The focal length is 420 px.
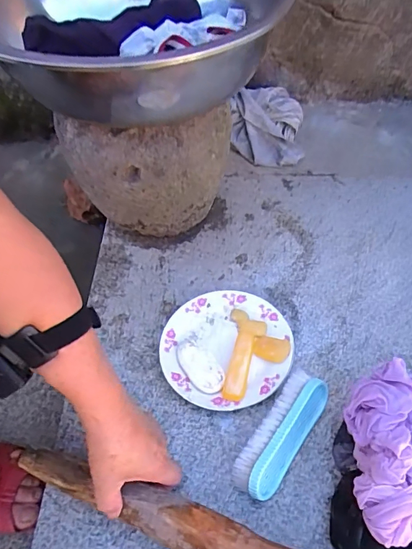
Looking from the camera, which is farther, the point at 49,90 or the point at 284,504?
the point at 49,90

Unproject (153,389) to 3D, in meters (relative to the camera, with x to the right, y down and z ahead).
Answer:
(-0.066, 0.150, 0.540)

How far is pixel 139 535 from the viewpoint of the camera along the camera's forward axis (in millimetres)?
438

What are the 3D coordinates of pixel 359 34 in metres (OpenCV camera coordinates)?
(0.287, -0.442, 0.786)

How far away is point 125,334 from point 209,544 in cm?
29.9

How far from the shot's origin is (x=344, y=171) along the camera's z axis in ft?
2.518

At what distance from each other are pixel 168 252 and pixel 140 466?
357 mm

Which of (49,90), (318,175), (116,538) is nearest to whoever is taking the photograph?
(116,538)

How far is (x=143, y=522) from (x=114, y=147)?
1.401 feet

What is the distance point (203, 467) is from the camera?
0.474 m

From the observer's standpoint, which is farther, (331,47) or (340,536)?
(331,47)

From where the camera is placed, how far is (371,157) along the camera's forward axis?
78.5 centimetres

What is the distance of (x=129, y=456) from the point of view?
391mm

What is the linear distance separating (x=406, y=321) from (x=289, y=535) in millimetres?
330

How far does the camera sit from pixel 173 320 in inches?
22.96

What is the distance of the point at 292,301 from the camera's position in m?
0.605

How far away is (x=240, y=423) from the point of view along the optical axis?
19.75 inches

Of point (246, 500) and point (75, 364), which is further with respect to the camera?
point (246, 500)

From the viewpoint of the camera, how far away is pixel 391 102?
888 millimetres

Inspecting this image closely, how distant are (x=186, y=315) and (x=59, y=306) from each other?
0.238m

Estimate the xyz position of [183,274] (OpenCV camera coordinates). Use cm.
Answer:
(-3.3, 0.1, 65.2)

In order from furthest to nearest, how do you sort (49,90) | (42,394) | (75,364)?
(42,394), (49,90), (75,364)

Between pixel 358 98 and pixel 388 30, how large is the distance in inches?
4.95
